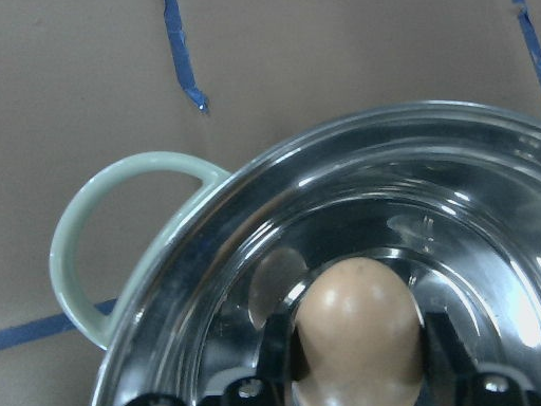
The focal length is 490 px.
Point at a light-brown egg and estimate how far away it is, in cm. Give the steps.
Location: (359, 326)
Edge pixels: (299, 339), (420, 339)
Size in pixels = 420 − 299 = 121 px
Physical size ≈ 3.7 cm
Depth = focal length × physical size ÷ size in pixels = 490 × 3.7 ÷ 121 = 15.0 cm
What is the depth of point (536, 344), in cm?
24.3
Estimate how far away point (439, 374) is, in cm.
13.0
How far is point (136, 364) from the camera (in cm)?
16.2
